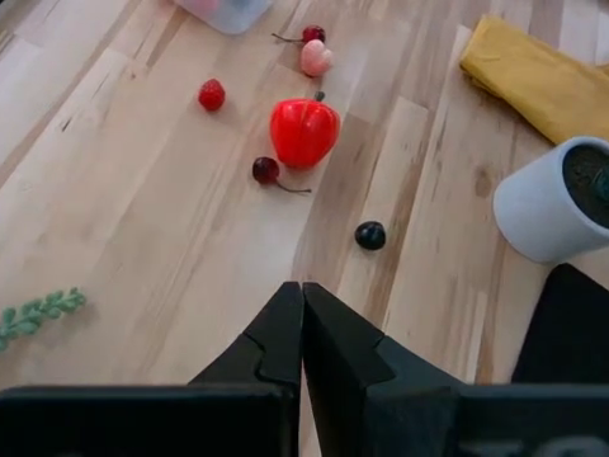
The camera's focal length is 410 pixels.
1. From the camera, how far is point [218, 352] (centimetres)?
29.3 cm
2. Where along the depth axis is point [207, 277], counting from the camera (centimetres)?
30.9 cm
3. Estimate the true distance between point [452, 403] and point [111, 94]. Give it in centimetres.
37.1 cm
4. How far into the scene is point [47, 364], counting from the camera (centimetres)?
25.6 cm
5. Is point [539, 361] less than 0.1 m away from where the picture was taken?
No
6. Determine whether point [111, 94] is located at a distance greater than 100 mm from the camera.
Yes
